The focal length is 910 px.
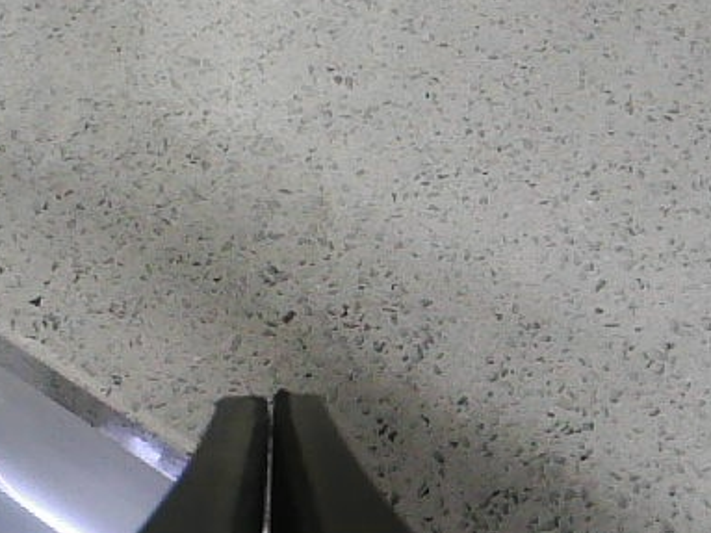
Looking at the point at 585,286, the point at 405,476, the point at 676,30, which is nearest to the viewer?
the point at 405,476

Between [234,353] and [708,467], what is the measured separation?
0.378 ft

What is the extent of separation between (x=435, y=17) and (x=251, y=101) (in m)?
0.067

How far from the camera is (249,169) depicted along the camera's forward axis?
259 mm

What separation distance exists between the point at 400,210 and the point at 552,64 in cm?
7.3

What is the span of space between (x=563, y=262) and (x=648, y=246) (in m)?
0.024

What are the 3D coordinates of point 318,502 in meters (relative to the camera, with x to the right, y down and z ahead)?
(-0.004, 0.022, 0.087)

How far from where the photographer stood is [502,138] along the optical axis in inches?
10.64

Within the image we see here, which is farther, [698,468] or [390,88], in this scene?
[390,88]

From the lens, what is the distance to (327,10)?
0.291 m

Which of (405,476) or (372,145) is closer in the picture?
(405,476)

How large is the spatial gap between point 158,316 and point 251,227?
36mm

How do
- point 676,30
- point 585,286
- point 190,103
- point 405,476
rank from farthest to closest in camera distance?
1. point 676,30
2. point 190,103
3. point 585,286
4. point 405,476

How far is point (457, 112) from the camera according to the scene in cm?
27.4

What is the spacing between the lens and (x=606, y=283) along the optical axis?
24.8 centimetres

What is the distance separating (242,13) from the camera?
0.942 ft

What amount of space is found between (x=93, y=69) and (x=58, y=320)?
0.278 ft

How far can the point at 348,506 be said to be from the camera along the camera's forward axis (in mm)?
86

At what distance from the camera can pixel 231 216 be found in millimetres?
251

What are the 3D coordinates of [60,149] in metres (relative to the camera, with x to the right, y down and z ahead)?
(-0.085, -0.034, 0.257)

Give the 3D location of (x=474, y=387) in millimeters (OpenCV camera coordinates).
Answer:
(29, 30, 231)

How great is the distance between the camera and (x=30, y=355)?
0.227 meters

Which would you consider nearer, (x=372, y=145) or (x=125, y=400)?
(x=125, y=400)
